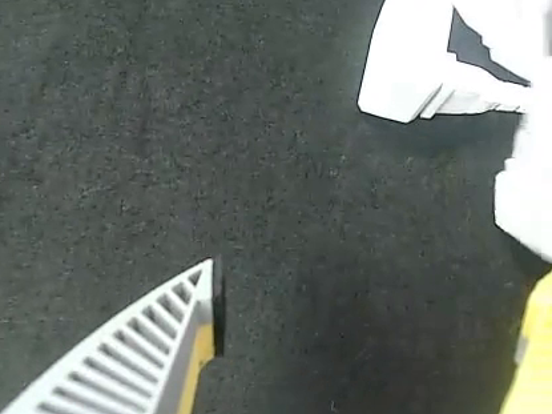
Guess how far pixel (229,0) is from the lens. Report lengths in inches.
8.8 in
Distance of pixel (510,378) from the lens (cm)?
19.2 cm
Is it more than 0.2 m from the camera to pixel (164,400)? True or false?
false
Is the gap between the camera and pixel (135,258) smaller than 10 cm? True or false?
false
